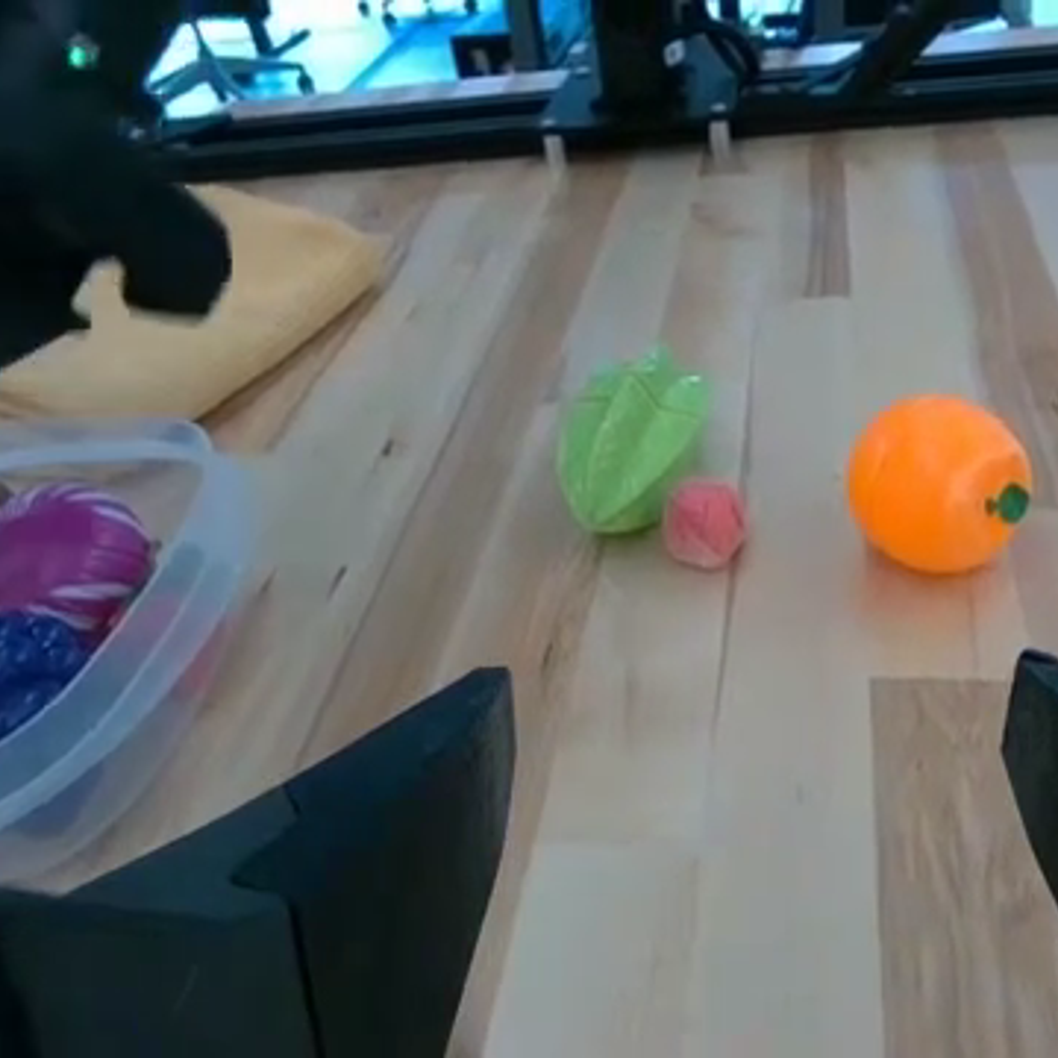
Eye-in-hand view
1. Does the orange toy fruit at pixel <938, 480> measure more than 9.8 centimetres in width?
no
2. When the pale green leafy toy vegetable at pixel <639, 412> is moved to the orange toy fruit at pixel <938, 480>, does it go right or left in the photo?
right
